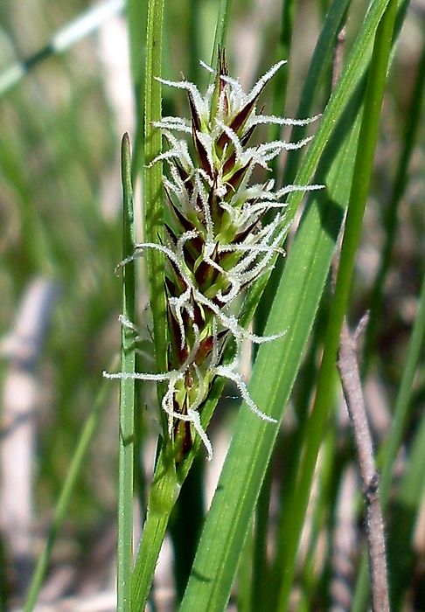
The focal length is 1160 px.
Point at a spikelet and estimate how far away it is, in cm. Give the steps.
Position in the image: (216, 239)
Edges: (184, 452), (223, 53)
Apparent span = sqrt((223 - 184)^2 + (452 - 53)^2) = 401 px
Actual span: about 2.3 cm
Depth = focal length * actual span / apparent span = 1160 * 2.3 / 401 = 6.7 cm
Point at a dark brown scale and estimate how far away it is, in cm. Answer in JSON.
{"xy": [176, 343], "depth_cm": 6.8}
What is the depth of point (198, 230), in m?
0.065
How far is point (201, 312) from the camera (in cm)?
6.7
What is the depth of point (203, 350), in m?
0.068
